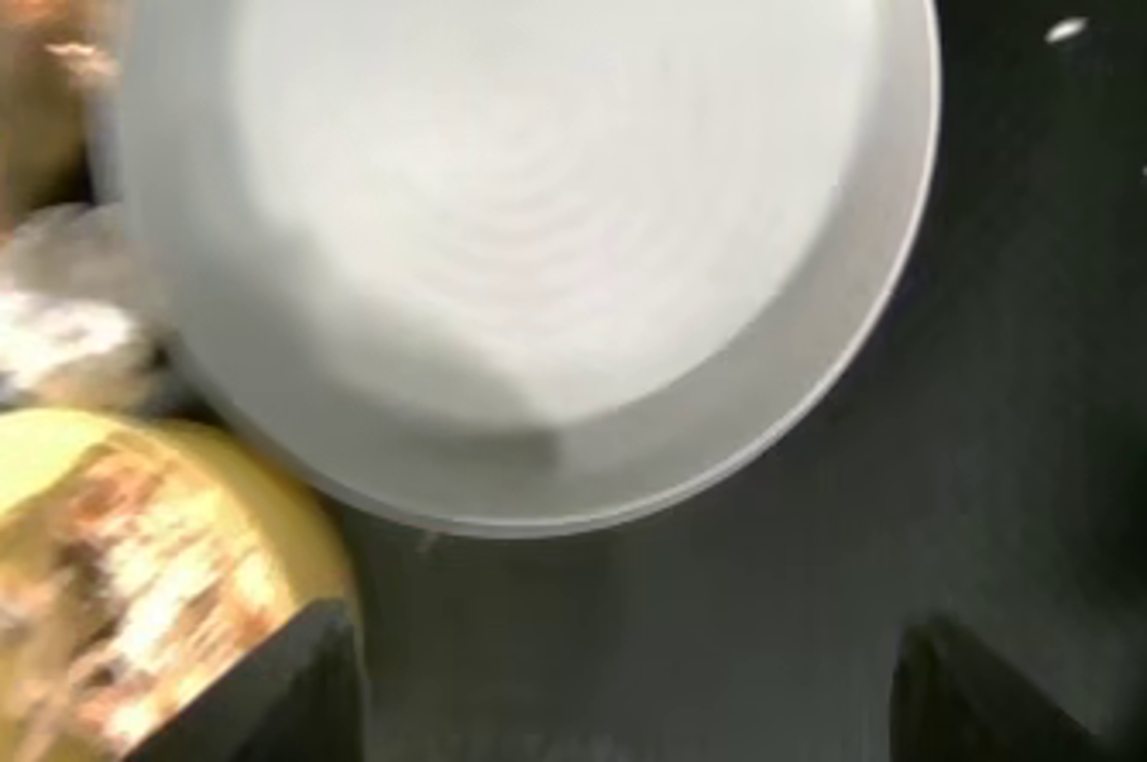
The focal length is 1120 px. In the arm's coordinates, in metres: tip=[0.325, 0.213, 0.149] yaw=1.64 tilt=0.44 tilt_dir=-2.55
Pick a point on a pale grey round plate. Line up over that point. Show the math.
Pale grey round plate: at (523, 114)
Going straight down, the gripper lands at: (772, 380)
Error right in the picture: about -0.058 m
Error up in the picture: about 0.058 m
Picture right, in the arm's axes = (cos(yaw), sin(yaw)) = (cos(1.64), sin(1.64)) = (-0.069, 0.998)
Picture up, in the arm's axes = (-sin(yaw), cos(yaw)) = (-0.998, -0.069)
Move = error right * picture right + error up * picture up = -0.058 * (-0.069, 0.998) + 0.058 * (-0.998, -0.069) = (-0.054, -0.062) m
Target = tip + move = (0.325, 0.213) + (-0.054, -0.062) = (0.271, 0.151) m
Length of the move = sqrt((-0.054)^2 + (-0.062)^2) = 0.082 m
Lined up before moving (within 0.02 m)? 0.082 >= 0.02, so no
